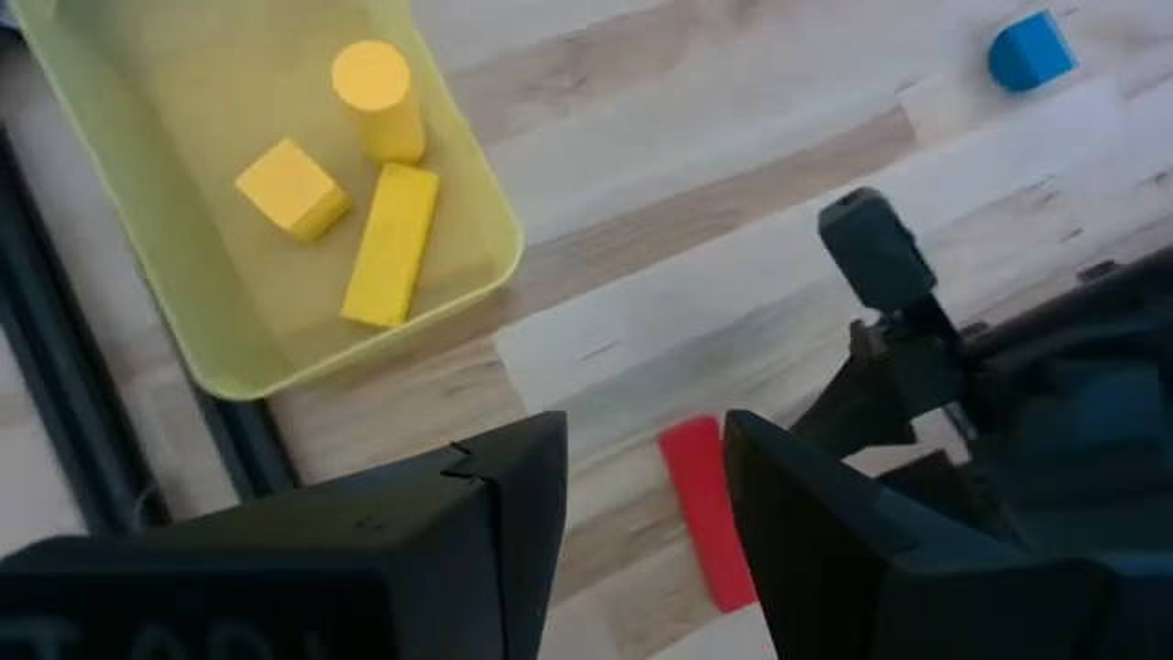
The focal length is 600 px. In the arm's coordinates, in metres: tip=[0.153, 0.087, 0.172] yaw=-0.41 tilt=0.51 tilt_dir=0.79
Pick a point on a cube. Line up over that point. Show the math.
Cube: at (290, 189)
Where the gripper would land: (540, 423)
Gap right in the image ≈ -0.111 m
Gap up in the image ≈ 0.099 m
Image right, in the arm's axes = (cos(yaw), sin(yaw)) = (cos(-0.41), sin(-0.41)) = (0.917, -0.399)
Image up, in the arm's axes = (-sin(yaw), cos(yaw)) = (0.399, 0.917)
Move = gap right × image right + gap up × image up = -0.111 × (0.917, -0.399) + 0.099 × (0.399, 0.917) = (-0.062, 0.135) m
New position = tip + move = (0.153, 0.087) + (-0.062, 0.135) = (0.091, 0.222) m
Length of the move = √((-0.062)² + 0.135²) = 0.149 m
Lined up to begin with (within 0.02 m)? 0.149 ≥ 0.02, so no
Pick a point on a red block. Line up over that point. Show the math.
Red block: at (690, 440)
Where the gripper would land: (540, 423)
Gap right in the image ≈ 0.076 m
Gap up in the image ≈ -0.009 m
Image right, in the arm's axes = (cos(yaw), sin(yaw)) = (cos(-0.41), sin(-0.41)) = (0.917, -0.399)
Image up, in the arm's axes = (-sin(yaw), cos(yaw)) = (0.399, 0.917)
Move = gap right × image right + gap up × image up = 0.076 × (0.917, -0.399) + (-0.009) × (0.399, 0.917) = (0.066, -0.039) m
New position = tip + move = (0.153, 0.087) + (0.066, -0.039) = (0.219, 0.048) m
Length of the move = √(0.066² + (-0.039)²) = 0.077 m
Lined up to begin with (within 0.02 m)? 0.077 ≥ 0.02, so no
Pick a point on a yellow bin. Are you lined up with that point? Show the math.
Yellow bin: at (189, 79)
Where the gripper would land: (540, 423)
Gap right in the image ≈ -0.167 m
Gap up in the image ≈ 0.162 m
Image right, in the arm's axes = (cos(yaw), sin(yaw)) = (cos(-0.41), sin(-0.41)) = (0.917, -0.399)
Image up, in the arm's axes = (-sin(yaw), cos(yaw)) = (0.399, 0.917)
Move = gap right × image right + gap up × image up = -0.167 × (0.917, -0.399) + 0.162 × (0.399, 0.917) = (-0.089, 0.215) m
New position = tip + move = (0.153, 0.087) + (-0.089, 0.215) = (0.064, 0.302) m
Length of the move = √((-0.089)² + 0.215²) = 0.233 m
Lined up (within 0.02 m)? 0.233 ≥ 0.02, so no
